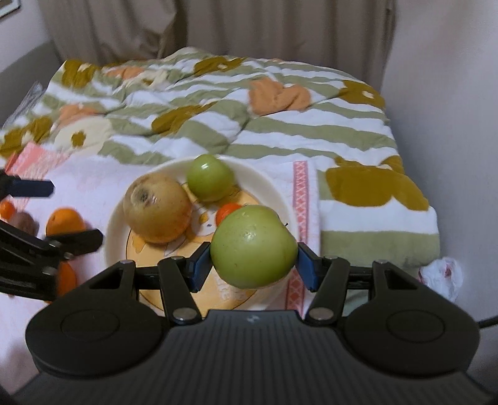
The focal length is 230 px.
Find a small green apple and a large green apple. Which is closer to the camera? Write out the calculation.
Small green apple: at (210, 178), depth: about 23.7 cm
Large green apple: at (254, 246), depth: about 11.5 cm
Comparison: 11.5 < 23.7
Answer: large green apple
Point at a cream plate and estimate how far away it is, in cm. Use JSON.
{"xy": [274, 190], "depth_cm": 24.4}
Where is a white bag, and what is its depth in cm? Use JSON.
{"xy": [442, 274], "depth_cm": 43.2}
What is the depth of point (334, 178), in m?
0.445
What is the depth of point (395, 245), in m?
0.344
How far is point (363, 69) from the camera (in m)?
1.083
